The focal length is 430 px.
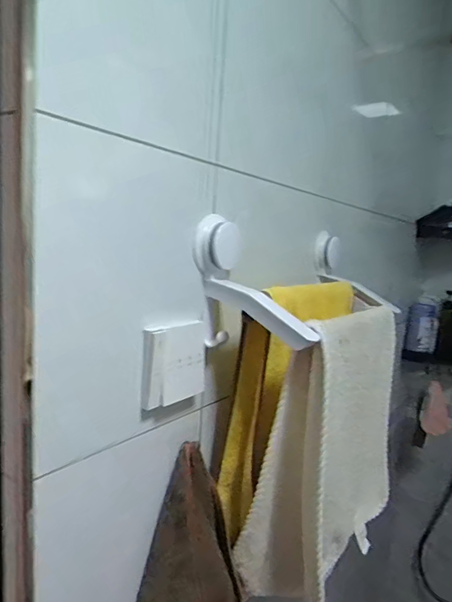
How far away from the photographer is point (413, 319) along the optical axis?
115.3 centimetres

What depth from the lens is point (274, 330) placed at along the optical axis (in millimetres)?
454

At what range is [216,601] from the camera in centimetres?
49.4

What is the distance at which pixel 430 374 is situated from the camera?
45.75 inches

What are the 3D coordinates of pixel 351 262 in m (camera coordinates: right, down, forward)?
(0.371, -0.113, 1.256)

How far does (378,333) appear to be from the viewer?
602 mm

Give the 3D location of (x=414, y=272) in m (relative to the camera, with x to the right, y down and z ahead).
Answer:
(0.541, -0.081, 1.221)

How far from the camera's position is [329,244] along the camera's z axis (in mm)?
731

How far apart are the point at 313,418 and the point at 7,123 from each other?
1.348 ft

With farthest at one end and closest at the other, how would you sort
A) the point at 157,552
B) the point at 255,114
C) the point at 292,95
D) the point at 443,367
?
the point at 255,114 → the point at 292,95 → the point at 443,367 → the point at 157,552

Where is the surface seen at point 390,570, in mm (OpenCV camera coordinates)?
(482, 790, 1249)

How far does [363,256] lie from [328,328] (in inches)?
31.84

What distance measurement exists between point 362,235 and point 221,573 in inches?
34.95

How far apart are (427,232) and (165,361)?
1.09m

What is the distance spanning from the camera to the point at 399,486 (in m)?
1.20

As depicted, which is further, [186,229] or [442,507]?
[442,507]

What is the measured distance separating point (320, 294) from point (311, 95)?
91.4 centimetres

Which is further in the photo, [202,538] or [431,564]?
[431,564]

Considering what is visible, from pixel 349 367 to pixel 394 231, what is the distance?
69.3cm

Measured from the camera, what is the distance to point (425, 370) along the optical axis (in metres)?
1.17

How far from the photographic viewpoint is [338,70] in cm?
102.3

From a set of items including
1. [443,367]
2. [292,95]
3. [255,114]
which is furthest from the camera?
[255,114]

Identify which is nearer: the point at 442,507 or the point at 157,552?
the point at 157,552
